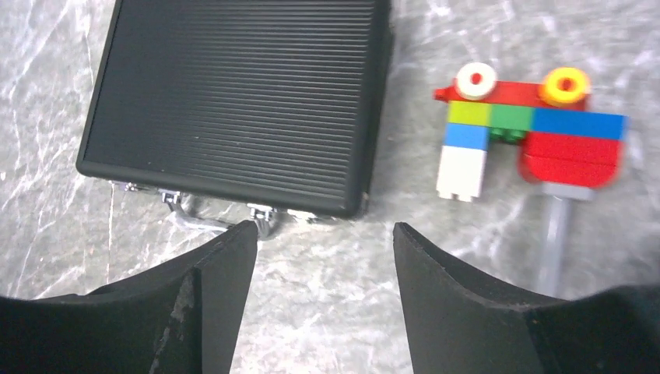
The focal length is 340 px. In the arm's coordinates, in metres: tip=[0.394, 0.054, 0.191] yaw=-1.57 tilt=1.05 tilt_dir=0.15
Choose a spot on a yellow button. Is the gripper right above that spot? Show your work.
Yellow button: at (564, 89)
Spot straight below the gripper: (378, 234)
Gap right in the picture ≈ 0.152 m
Gap up in the picture ≈ 0.108 m
Picture right, in the arm's axes = (cos(yaw), sin(yaw)) = (cos(-1.57), sin(-1.57)) = (0.001, -1.000)
Picture up, in the arm's axes = (-sin(yaw), cos(yaw)) = (1.000, 0.001)
Move = gap right · picture right + gap up · picture up = 0.152 · (0.001, -1.000) + 0.108 · (1.000, 0.001) = (0.108, -0.152) m
Target = tip + move = (0.394, 0.054) + (0.108, -0.152) = (0.502, -0.098) m
Distance to move = √(0.108² + (-0.152)²) = 0.186 m
Lined up (within 0.02 m)? 0.186 ≥ 0.02, so no
